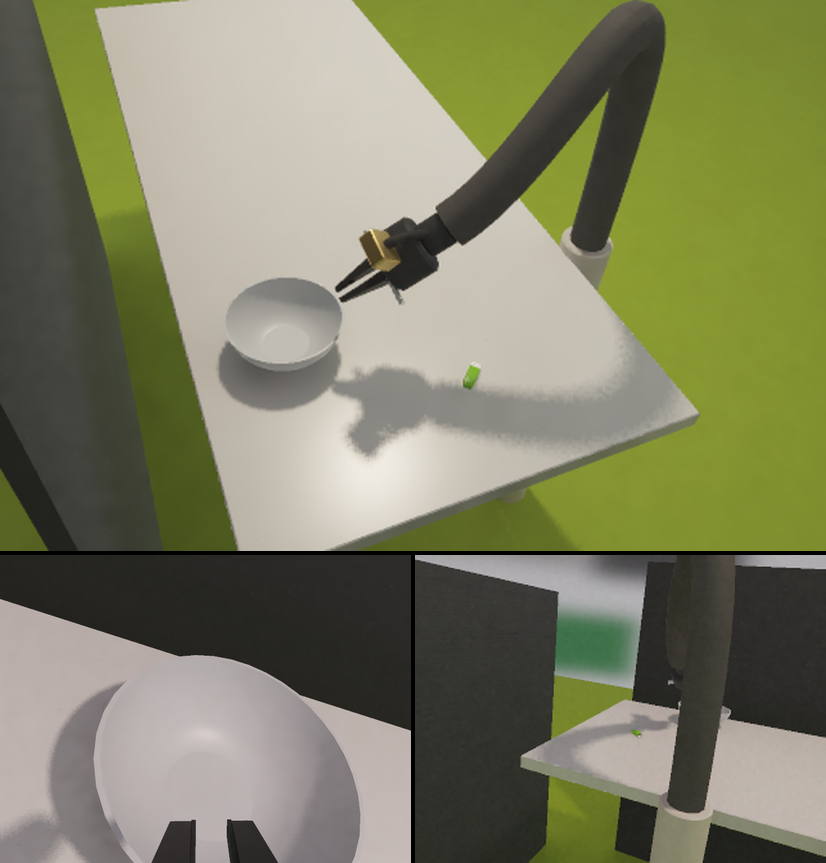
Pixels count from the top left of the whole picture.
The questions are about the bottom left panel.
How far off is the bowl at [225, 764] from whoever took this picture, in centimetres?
25.0 centimetres.

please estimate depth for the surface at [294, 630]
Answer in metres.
Maybe 0.440 metres.

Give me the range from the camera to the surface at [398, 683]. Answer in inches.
19.8 inches, roughly.

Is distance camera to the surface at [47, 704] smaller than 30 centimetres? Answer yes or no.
yes

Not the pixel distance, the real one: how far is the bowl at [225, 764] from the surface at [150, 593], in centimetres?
Close to 27.0 centimetres.

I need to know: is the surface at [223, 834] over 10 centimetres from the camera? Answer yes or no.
yes

